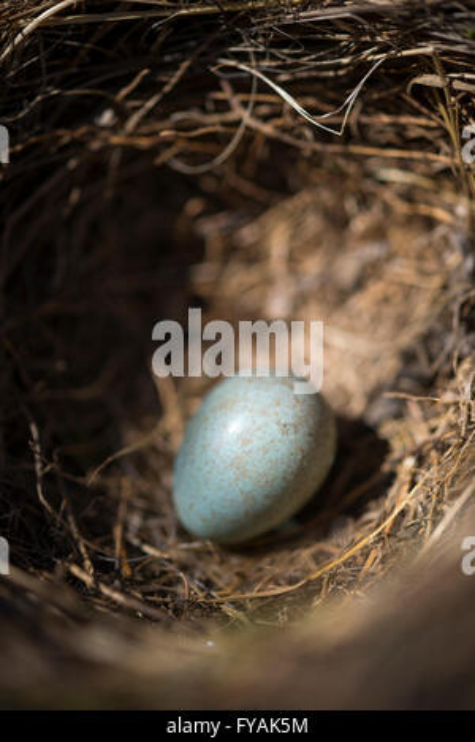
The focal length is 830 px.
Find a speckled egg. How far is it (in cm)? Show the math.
Position in the image: (250, 458)
Endpoints: (189, 530), (315, 393)
Apparent size = sqrt((315 - 189)**2 + (530 - 393)**2) = 186 px
Physical size ~ 2.8 cm
Distance from the camera = focal length * physical size / apparent size = 830 * 2.8 / 186 = 12.5 cm
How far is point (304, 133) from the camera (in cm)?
14.3
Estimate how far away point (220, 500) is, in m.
0.123
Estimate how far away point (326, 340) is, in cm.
15.2
